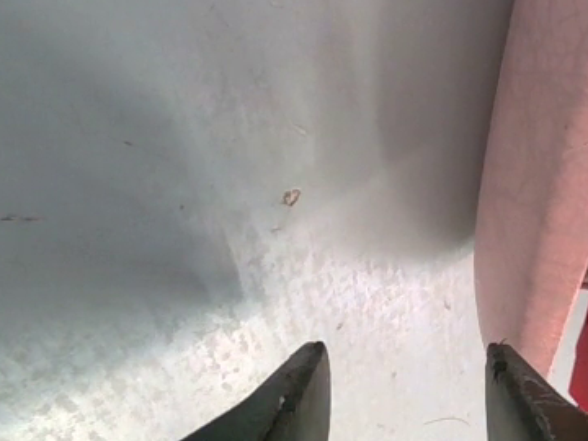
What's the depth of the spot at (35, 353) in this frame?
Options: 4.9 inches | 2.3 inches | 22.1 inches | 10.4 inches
4.9 inches
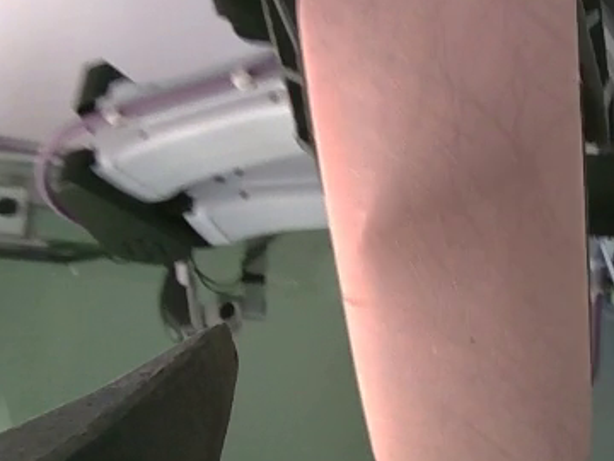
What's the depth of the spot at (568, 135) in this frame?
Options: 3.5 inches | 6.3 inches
6.3 inches
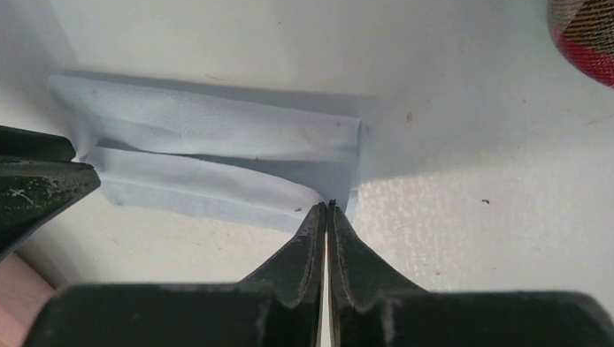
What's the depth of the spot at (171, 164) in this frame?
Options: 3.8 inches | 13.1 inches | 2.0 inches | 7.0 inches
7.0 inches
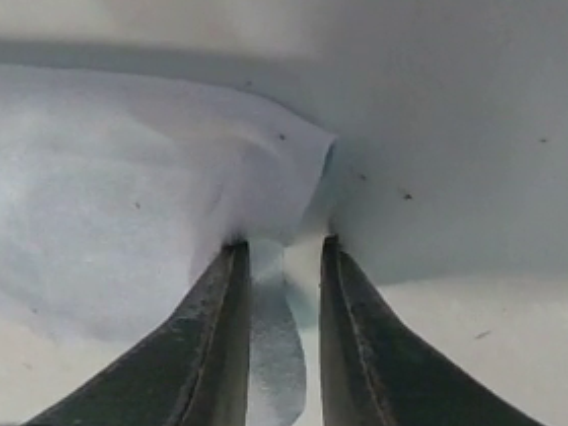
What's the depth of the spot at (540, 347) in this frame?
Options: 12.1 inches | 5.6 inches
5.6 inches
